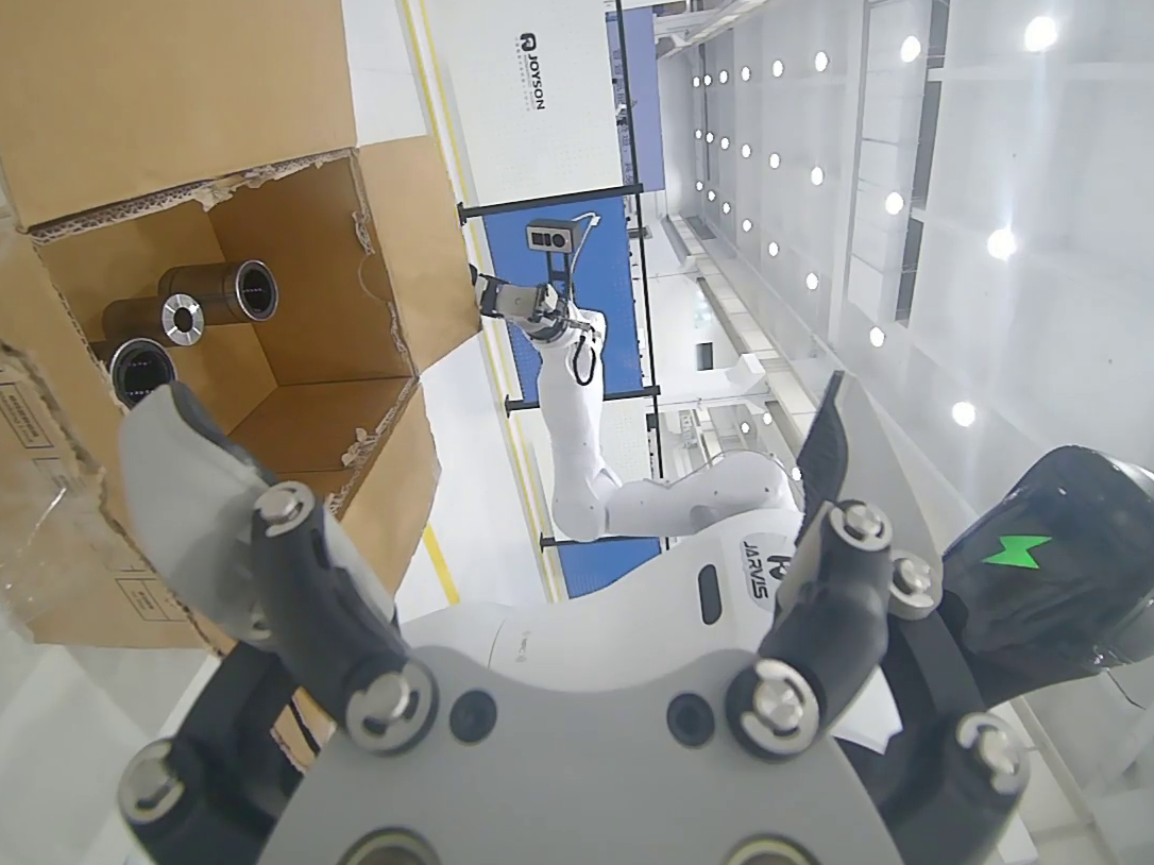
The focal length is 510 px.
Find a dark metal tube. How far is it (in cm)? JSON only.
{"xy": [140, 367], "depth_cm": 30.3}
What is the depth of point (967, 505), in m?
5.112
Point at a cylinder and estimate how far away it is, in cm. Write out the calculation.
Location: (235, 292)
Endpoints: (216, 263), (221, 324)
Apparent size = sqrt((221 - 216)^2 + (324 - 263)^2) = 61 px
Real size: about 4.8 cm
Distance from the camera = focal length * real size / apparent size = 510 * 4.8 / 61 = 40.1 cm
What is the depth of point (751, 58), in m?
7.637
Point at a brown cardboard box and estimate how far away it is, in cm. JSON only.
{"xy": [164, 82], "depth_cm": 21.7}
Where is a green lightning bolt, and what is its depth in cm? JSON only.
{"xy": [1014, 554], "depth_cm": 44.8}
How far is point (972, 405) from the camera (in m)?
5.022
